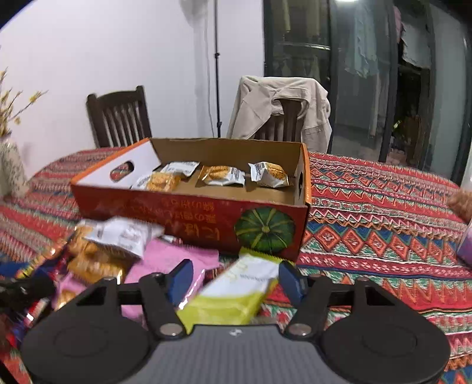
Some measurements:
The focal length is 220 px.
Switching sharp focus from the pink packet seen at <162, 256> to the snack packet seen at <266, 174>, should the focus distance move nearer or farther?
Farther.
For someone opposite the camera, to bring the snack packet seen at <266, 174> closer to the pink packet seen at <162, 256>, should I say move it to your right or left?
Right.
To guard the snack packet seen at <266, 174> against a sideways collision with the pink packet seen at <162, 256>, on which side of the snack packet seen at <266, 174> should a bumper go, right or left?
Left.
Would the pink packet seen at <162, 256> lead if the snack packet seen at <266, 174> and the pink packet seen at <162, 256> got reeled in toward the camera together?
Yes.
